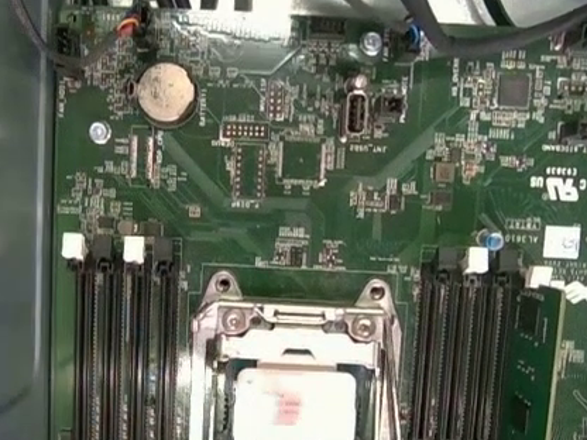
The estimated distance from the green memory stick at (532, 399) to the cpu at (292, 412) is 0.082 meters.
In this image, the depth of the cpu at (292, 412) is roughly 0.199 meters.
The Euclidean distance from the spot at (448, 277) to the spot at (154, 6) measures 0.149 meters.
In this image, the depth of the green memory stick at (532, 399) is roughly 0.188 meters.
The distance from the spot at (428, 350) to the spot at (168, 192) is 0.113 meters.
